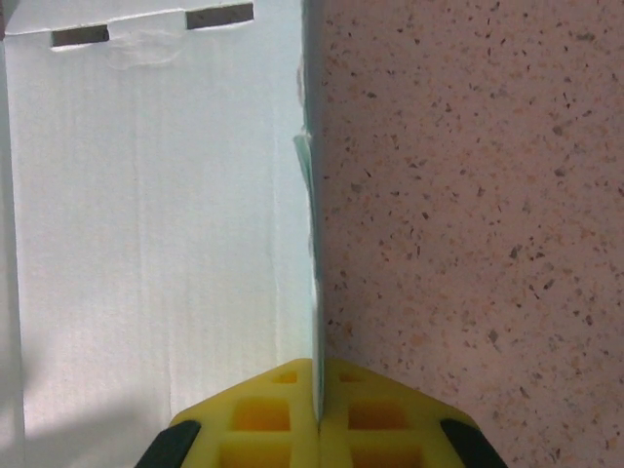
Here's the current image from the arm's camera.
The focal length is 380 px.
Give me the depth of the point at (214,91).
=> 13.2cm.
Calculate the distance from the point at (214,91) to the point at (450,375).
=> 12.8cm.
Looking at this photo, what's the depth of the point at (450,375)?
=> 13.1cm.
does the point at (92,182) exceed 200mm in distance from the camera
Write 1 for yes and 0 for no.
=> 0
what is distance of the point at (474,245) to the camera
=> 14.0cm.
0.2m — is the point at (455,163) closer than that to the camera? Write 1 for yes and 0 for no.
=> 1
